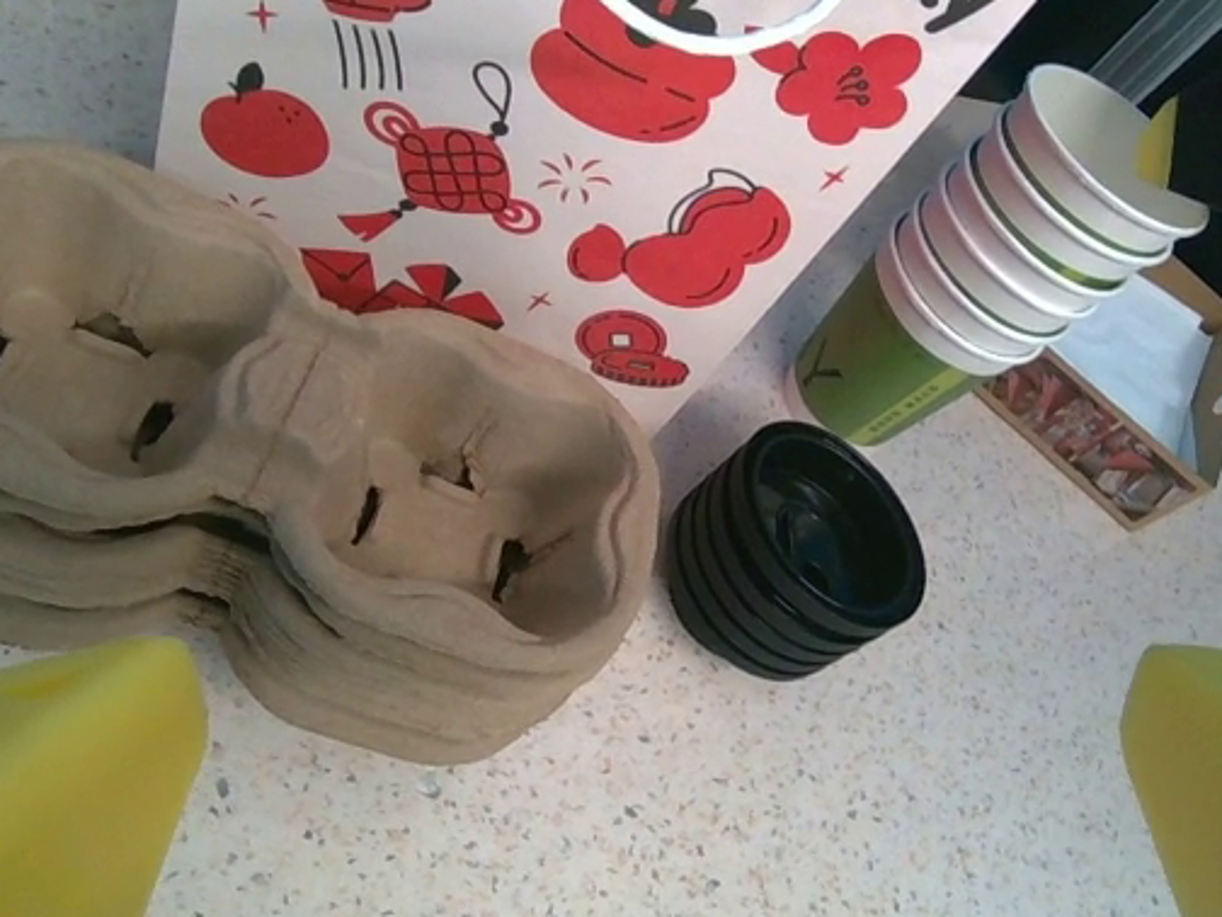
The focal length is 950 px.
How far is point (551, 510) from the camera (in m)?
0.30
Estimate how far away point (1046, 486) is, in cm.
54.8
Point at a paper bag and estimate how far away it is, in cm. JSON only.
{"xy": [558, 88], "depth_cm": 27.4}
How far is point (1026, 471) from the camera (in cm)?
54.8
